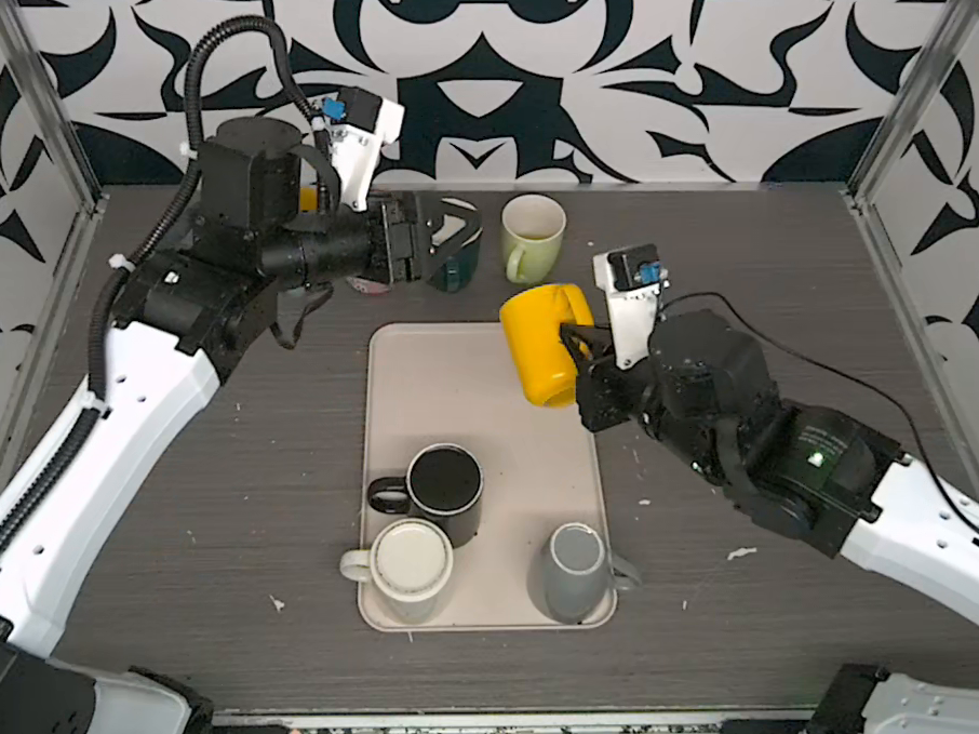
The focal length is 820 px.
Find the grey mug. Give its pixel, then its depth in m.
(581, 570), 0.776 m
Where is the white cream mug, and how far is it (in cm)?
(410, 562), 80.3 cm
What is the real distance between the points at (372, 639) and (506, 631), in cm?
13.7
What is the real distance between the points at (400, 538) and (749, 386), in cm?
42.5
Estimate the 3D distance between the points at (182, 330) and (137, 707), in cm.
29.7
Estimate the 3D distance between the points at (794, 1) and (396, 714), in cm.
95.0
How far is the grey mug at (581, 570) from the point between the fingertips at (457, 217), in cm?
35.9
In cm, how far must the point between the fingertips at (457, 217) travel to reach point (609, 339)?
16.3
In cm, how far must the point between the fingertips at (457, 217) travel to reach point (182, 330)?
27.3
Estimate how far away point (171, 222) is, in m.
0.555
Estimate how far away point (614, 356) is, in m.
0.636
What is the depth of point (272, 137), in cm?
54.0
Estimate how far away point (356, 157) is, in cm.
62.9
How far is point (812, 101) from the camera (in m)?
1.165
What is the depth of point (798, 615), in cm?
83.5
